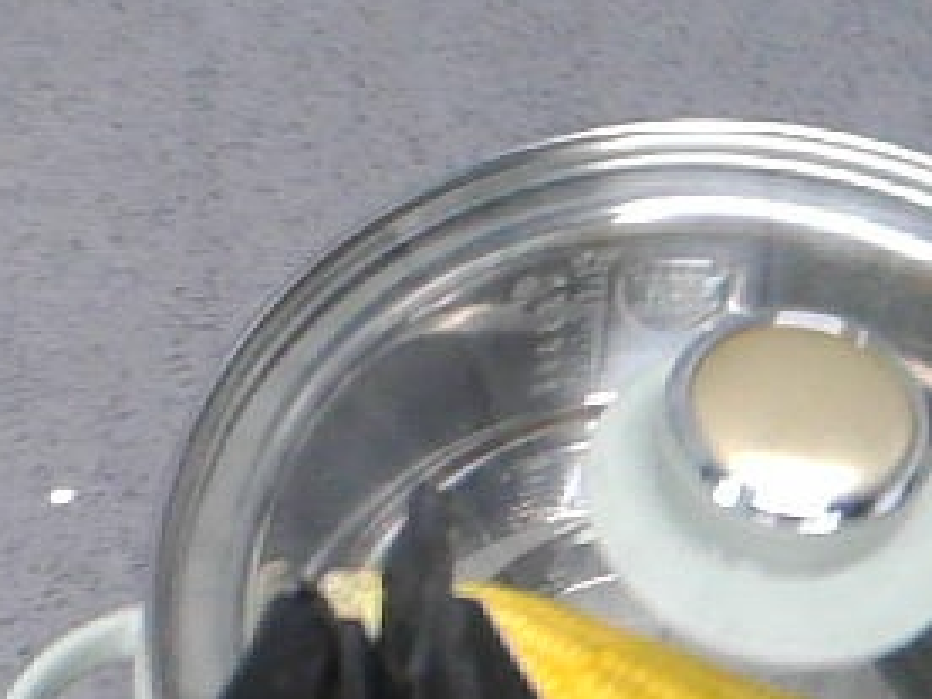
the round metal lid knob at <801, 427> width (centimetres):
4.1
